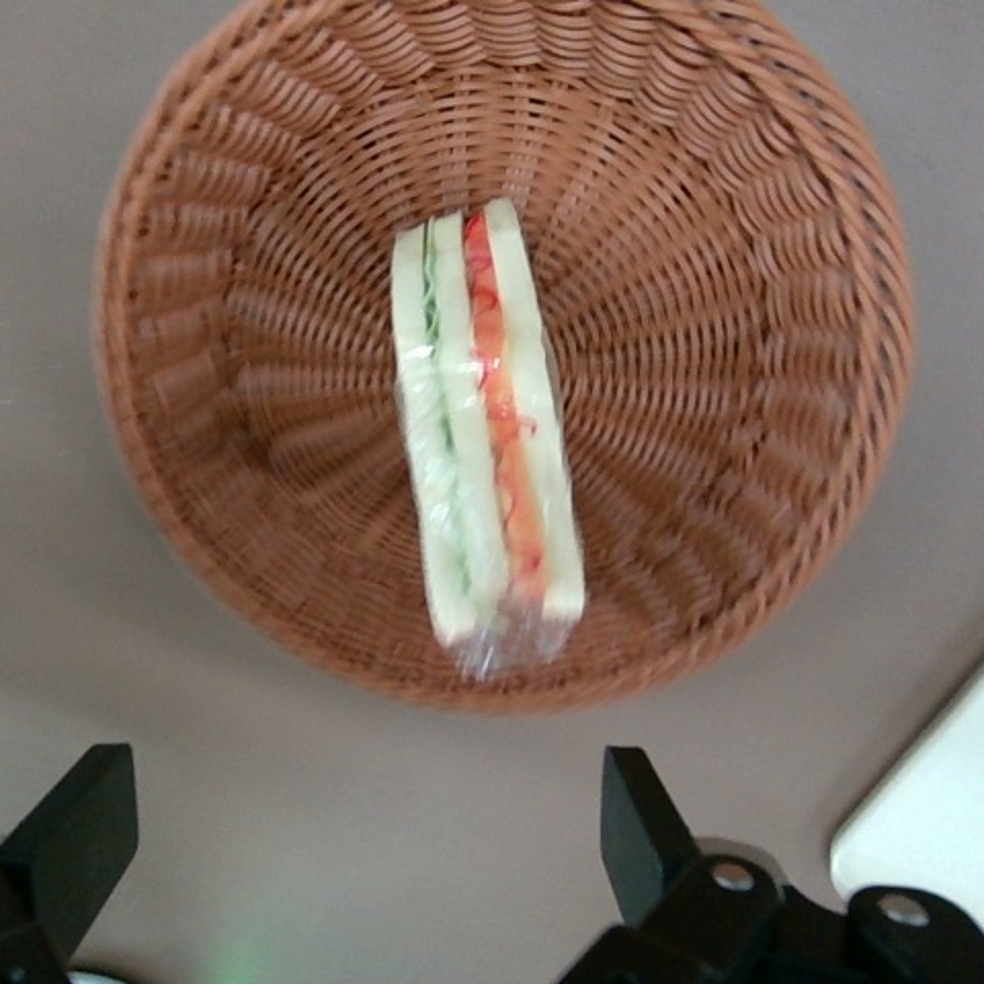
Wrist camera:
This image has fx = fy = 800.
Could you work out the full three-part move from my fingertips to the basket near (689, 173)?
1) left: 10.7 centimeters, then up: 15.0 centimeters, then forward: 15.2 centimeters
2) right: 10.7 centimeters, then down: 15.0 centimeters, then forward: 15.2 centimeters
3) left: 10.7 centimeters, then down: 15.0 centimeters, then forward: 15.2 centimeters
4) right: 10.7 centimeters, then up: 15.0 centimeters, then forward: 15.2 centimeters
=> 4
